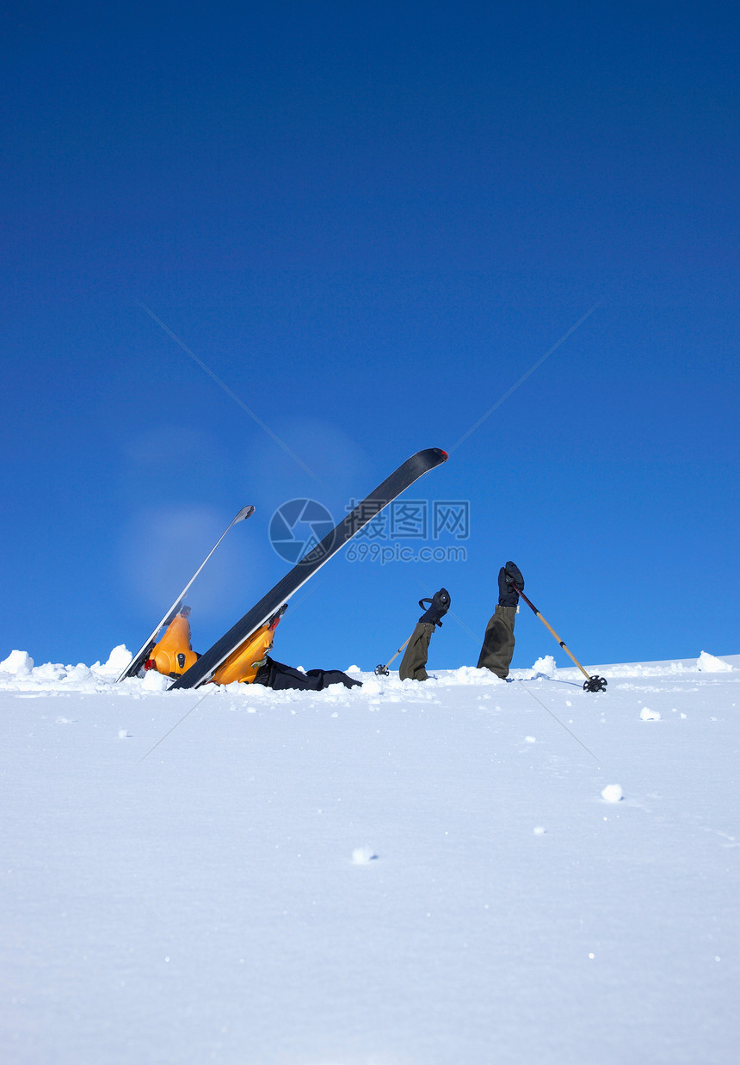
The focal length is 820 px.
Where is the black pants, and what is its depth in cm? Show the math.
Location: (299, 679)
Edges: (256, 674), (360, 681)
Apparent size = √((360 - 256)² + (681 - 674)²) = 104 px
Actual size ≈ 46.2 cm
Depth = focal length × actual size / apparent size = 820 × 46.2 / 104 = 364.3 cm
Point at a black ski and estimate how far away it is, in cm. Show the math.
Location: (310, 564)
Edges: (169, 688), (438, 447)
Apparent size = √((438 - 169)² + (688 - 447)²) = 361 px
Actual size ≈ 153.7 cm
Depth = focal length × actual size / apparent size = 820 × 153.7 / 361 = 349.1 cm
